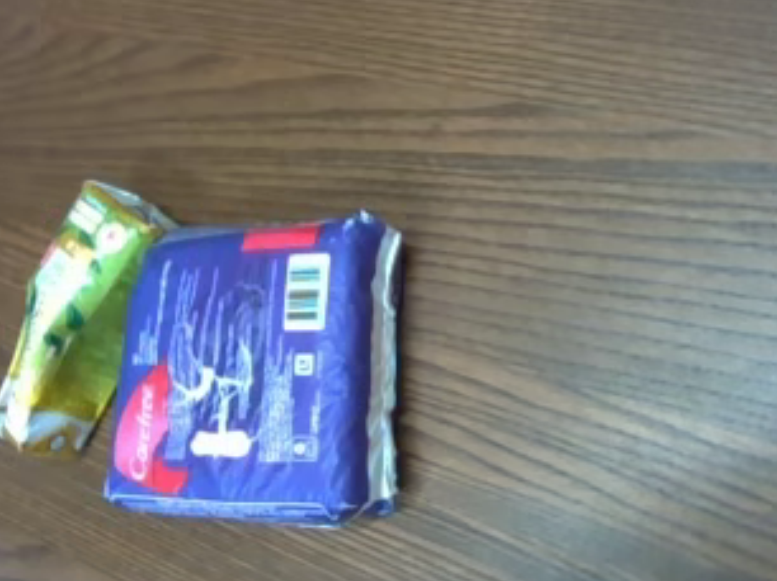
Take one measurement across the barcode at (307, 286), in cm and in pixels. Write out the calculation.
Real span ~ 3.2 cm
Edge pixels: (307, 254), (307, 331)
Span in the image = 331 - 254 = 77 px
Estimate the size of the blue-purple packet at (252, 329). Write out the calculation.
Real span ~ 12.2 cm
Edge pixels: (249, 517), (255, 228)
Span in the image = sqrt((255 - 249)**2 + (517 - 228)**2) = 289 px
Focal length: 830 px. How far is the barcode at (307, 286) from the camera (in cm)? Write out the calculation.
Distance = focal length * real span / span in the image = 830 * 3.2 / 77 = 34.5 cm
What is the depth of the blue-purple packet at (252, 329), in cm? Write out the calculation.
Distance = focal length * real span / span in the image = 830 * 12.2 / 289 = 35.0 cm
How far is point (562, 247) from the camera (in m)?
0.367
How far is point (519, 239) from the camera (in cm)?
37.4
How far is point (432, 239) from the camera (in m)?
0.389
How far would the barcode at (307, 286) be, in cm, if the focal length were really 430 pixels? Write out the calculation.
Distance = focal length * real span / span in the image = 430 * 3.2 / 77 = 17.9 cm
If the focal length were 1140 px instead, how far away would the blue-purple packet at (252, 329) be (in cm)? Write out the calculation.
Distance = focal length * real span / span in the image = 1140 * 12.2 / 289 = 48.1 cm
